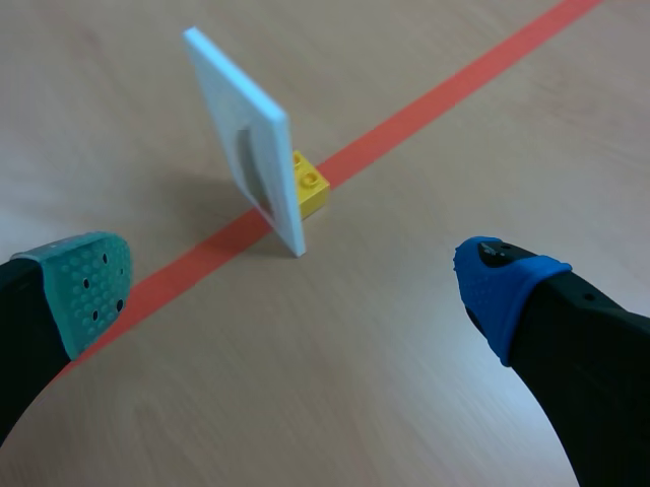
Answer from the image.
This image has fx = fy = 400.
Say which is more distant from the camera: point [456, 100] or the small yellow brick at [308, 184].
point [456, 100]
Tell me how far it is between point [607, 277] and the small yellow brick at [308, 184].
18.2 centimetres
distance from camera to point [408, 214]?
25.0 centimetres
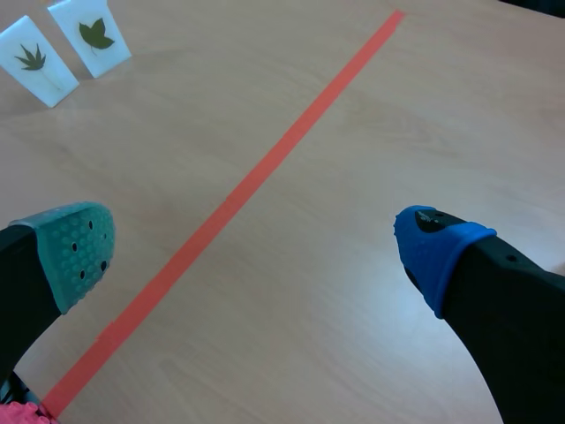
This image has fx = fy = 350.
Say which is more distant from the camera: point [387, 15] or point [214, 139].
point [387, 15]
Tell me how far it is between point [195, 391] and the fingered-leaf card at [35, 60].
42.4 centimetres
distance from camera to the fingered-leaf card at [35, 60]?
41.3 centimetres
